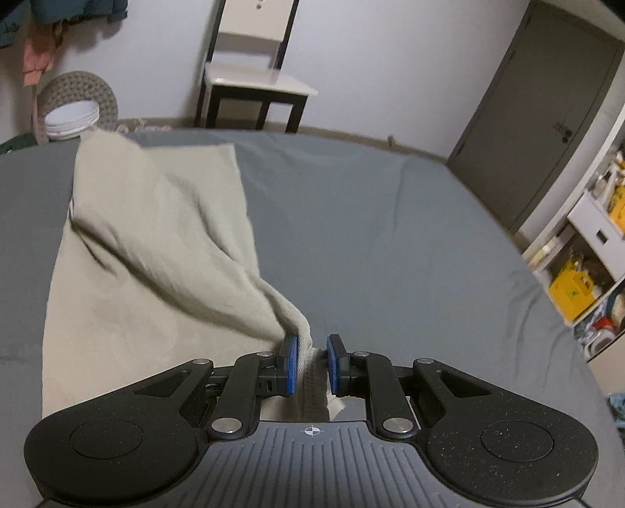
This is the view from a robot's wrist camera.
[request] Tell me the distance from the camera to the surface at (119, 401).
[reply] 2.4 inches.
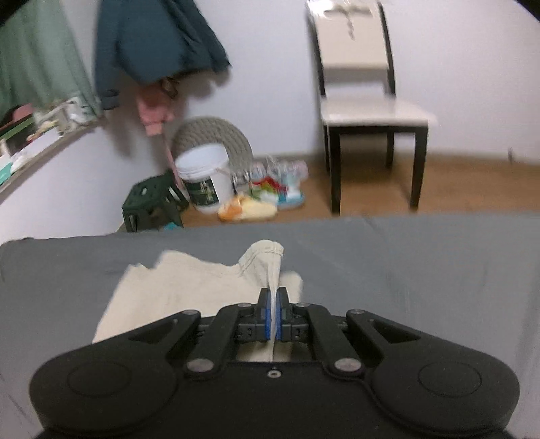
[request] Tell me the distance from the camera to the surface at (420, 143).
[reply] 30.7 inches.
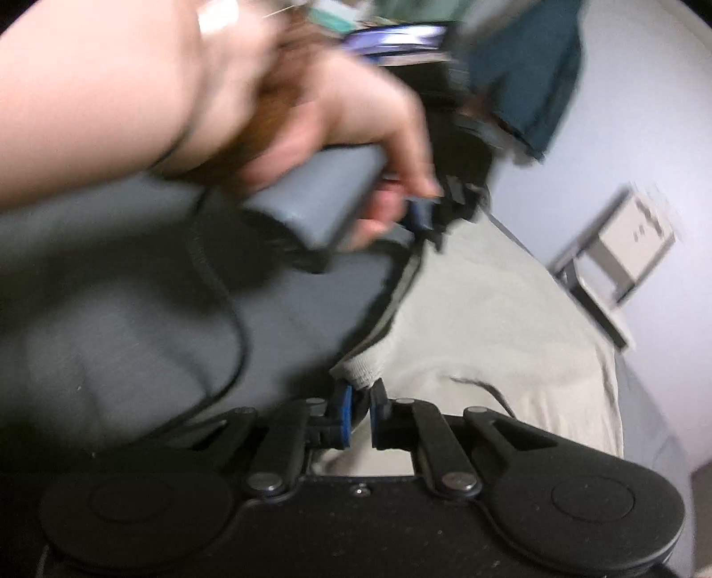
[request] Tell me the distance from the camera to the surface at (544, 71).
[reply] 37.5 inches.
